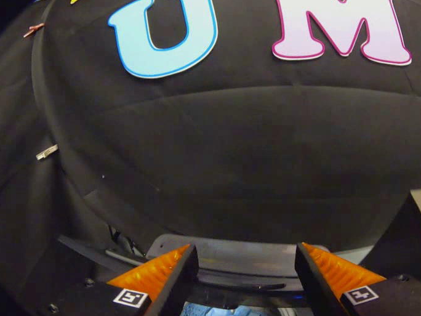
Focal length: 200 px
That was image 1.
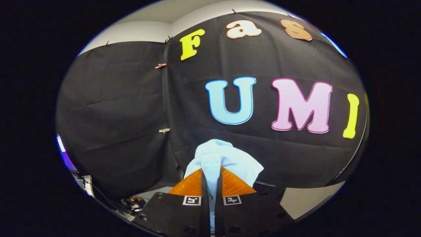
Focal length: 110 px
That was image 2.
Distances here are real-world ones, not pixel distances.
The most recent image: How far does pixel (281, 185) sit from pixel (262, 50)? About 40.1 inches apart.
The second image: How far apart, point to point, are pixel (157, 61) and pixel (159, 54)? Around 4.6 inches, point to point.
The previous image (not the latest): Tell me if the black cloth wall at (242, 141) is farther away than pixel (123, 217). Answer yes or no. No
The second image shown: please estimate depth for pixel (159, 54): 31.0 inches, roughly.
